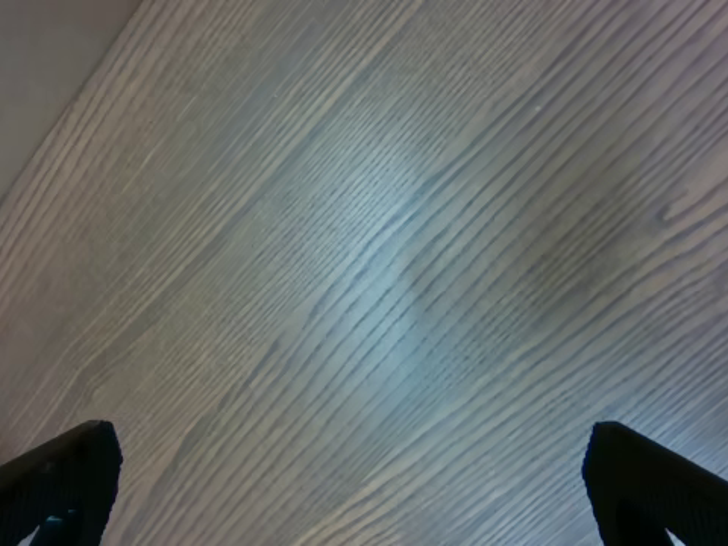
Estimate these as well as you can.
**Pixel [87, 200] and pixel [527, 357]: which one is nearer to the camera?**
Pixel [527, 357]

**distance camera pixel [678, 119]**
303 mm

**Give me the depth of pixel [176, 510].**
400 mm

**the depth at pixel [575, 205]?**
319 mm

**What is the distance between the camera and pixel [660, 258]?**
313 mm

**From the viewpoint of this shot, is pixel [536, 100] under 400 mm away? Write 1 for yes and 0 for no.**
1

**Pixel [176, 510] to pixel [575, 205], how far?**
385 mm

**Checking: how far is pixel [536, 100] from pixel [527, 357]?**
167 mm

